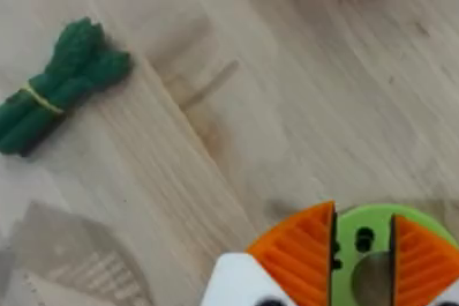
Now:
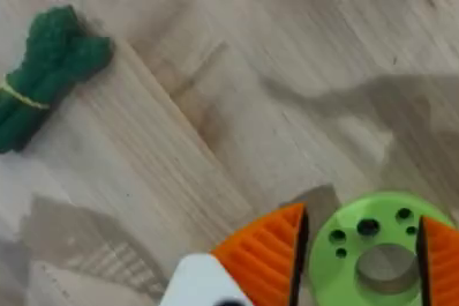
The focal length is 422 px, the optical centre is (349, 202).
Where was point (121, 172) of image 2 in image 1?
[122, 178]
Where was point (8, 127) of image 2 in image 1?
[20, 128]
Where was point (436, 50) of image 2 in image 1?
[430, 72]
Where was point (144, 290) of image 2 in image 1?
[127, 304]
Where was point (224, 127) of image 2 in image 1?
[227, 138]
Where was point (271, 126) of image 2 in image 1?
[273, 137]
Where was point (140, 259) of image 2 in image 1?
[128, 270]
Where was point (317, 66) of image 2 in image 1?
[320, 84]
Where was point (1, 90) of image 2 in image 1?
[21, 91]
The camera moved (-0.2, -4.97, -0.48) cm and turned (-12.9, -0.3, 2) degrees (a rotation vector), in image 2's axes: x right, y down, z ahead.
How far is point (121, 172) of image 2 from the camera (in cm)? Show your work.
In image 1: (122, 178)
Lens distortion: small
With the camera's turn undone = (122, 178) rotated by (12.9, 0.3, -2) degrees = (114, 88)
Shift in y = 88 − 172 = -84 px
Pixels from centre = 88 − 202 = -114 px
Depth = (focal length × move down − pixels from centre × move ahead) ÷ shift = (422 × (-4.97) − (-114) × (-0.48)) ÷ (-84) = (-2097.34 − 54.72) ÷ (-84) = -2152.06 ÷ (-84) = 25.6 cm
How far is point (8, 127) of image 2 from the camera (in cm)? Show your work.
In image 1: (20, 128)
Lens distortion: small
With the camera's turn undone = (20, 128) rotated by (12.9, 0.3, -2) degrees = (-2, 37)
Shift in y = 37 − 127 = -90 px
Pixels from centre = 37 − 202 = -165 px
Depth = (focal length × move down − pixels from centre × move ahead) ÷ shift = (422 × (-4.97) − (-165) × (-0.48)) ÷ (-90) = (-2097.34 − 79.2) ÷ (-90) = -2176.54 ÷ (-90) = 24.2 cm
